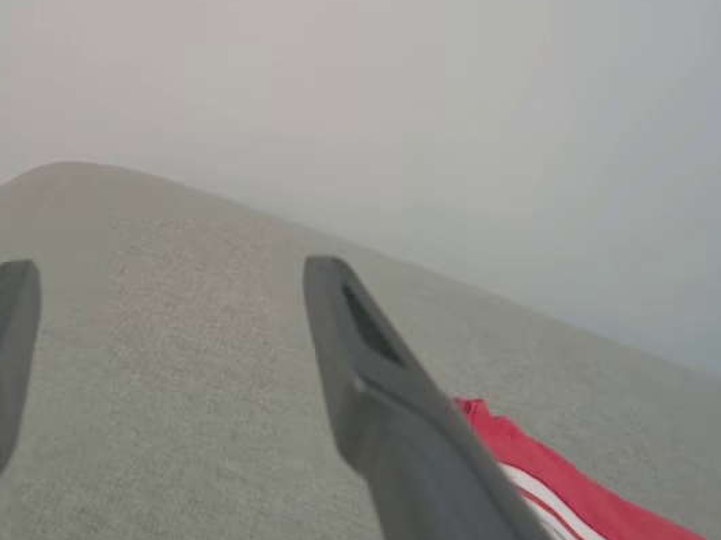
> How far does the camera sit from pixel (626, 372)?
525mm or so.
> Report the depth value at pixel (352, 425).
Depth: 87mm.
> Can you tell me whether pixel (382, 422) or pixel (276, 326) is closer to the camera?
Looks like pixel (382, 422).
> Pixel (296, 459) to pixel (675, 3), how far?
approx 520mm
